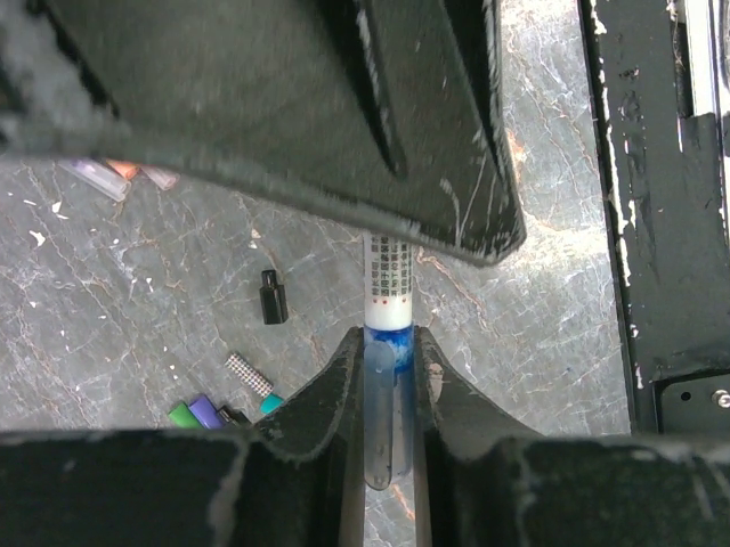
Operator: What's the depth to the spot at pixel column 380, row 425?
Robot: 11.5 cm.
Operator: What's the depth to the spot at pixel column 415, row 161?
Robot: 8.6 cm.
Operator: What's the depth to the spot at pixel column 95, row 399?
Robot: 35.2 cm.
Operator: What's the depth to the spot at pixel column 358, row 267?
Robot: 30.7 cm.
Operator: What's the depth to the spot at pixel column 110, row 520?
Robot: 3.2 cm.
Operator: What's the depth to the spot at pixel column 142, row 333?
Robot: 33.5 cm.
